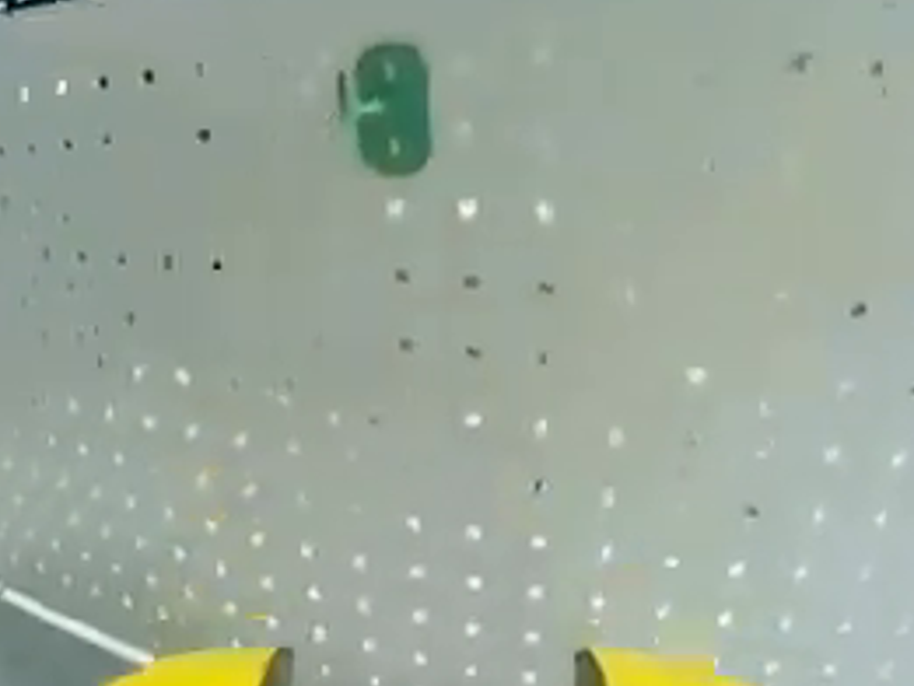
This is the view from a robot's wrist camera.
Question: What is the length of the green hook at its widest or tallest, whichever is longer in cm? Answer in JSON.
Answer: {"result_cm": 4.5}

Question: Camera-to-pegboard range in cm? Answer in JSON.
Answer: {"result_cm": 22.1}

